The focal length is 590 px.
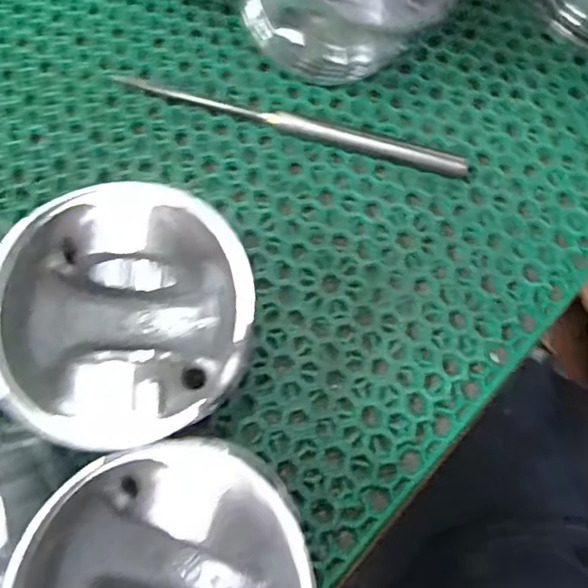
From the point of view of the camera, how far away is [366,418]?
0.270 metres

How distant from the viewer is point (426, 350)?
0.906 feet

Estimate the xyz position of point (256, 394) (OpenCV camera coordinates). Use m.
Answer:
(-0.017, 0.042, 0.270)

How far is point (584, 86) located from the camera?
0.994 ft

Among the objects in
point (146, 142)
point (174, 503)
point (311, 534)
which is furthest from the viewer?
point (146, 142)

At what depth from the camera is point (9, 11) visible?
30.0cm

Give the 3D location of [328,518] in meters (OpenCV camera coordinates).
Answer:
(0.014, 0.090, 0.262)

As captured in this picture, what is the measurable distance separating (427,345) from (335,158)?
0.327ft

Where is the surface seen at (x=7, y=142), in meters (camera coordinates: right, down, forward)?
(-0.145, -0.077, 0.286)

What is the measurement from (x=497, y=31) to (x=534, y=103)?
4.7cm

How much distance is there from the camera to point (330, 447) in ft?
0.873

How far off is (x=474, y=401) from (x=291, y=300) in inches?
3.60

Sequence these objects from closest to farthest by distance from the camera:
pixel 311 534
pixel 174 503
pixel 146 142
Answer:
pixel 174 503 → pixel 311 534 → pixel 146 142

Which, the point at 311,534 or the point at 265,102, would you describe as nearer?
the point at 311,534

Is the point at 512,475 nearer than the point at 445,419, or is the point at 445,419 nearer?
the point at 445,419

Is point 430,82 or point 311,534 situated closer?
point 311,534

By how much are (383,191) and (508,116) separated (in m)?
0.079

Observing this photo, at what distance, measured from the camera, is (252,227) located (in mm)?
281

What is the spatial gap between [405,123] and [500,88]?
0.184 feet

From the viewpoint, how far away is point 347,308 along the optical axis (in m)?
0.279

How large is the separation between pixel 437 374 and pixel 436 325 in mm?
22

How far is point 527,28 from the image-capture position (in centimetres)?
30.9

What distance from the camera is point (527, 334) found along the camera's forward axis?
0.281 m
